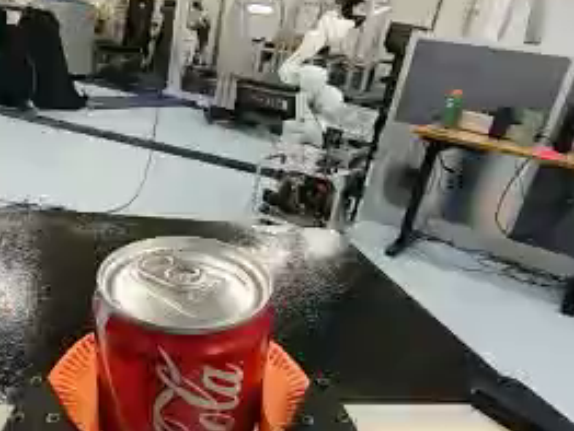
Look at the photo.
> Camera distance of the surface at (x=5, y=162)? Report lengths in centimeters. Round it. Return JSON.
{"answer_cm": 328}
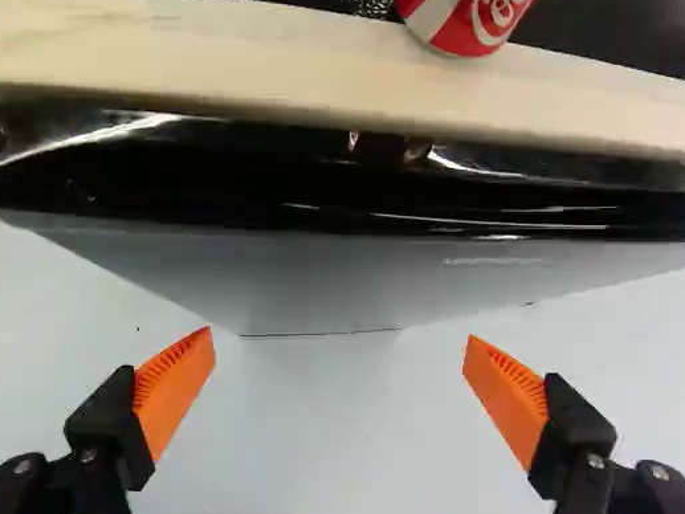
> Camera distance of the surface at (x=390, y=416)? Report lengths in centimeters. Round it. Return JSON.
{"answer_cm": 88}
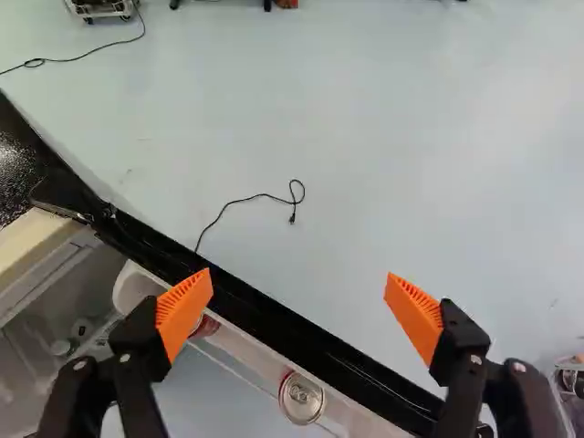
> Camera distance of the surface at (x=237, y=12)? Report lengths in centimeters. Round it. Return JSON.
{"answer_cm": 208}
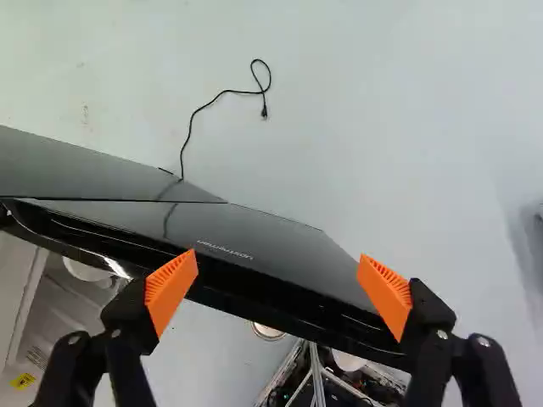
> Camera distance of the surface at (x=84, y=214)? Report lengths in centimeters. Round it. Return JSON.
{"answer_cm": 22}
